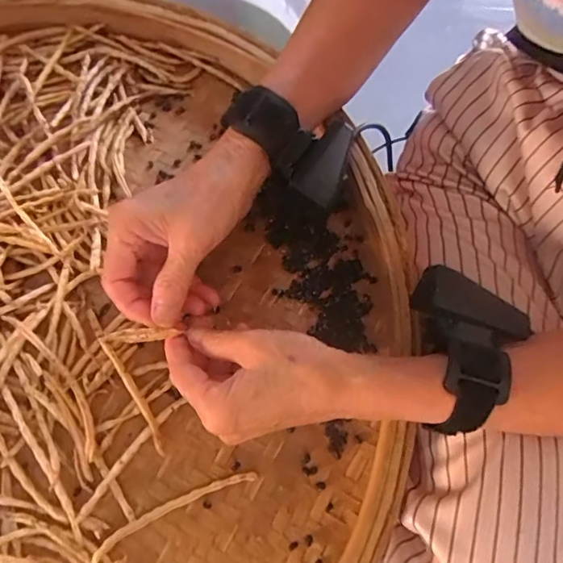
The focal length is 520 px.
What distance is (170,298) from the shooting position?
0.314 metres

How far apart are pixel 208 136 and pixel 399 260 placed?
189mm

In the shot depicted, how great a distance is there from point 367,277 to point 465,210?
3.59 inches

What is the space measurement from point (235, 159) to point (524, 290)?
225 mm

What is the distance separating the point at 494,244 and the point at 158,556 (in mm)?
317

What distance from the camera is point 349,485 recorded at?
0.353 meters

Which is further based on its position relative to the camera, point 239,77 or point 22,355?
point 239,77

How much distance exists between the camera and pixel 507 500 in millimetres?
304

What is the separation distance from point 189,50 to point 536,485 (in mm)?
413

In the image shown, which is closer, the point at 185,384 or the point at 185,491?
the point at 185,384

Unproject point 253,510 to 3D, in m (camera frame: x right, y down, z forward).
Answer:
(-0.019, 0.153, 0.344)

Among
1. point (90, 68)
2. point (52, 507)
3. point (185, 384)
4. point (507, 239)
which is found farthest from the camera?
point (90, 68)

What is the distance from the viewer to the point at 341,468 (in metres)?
0.356

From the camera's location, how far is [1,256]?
367 millimetres

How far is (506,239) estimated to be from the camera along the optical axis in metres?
0.385

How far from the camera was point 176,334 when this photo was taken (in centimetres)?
32.4

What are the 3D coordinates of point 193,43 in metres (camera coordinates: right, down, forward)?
(-0.074, -0.200, 0.433)

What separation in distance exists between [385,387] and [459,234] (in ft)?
0.531

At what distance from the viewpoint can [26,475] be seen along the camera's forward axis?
33.6 cm

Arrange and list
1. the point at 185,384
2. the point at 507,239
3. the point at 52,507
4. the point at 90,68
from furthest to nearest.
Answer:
the point at 90,68 → the point at 507,239 → the point at 52,507 → the point at 185,384

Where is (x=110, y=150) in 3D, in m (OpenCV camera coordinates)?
(-0.135, -0.103, 0.407)

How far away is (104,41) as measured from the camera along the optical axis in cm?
44.6

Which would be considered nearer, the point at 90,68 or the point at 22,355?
the point at 22,355
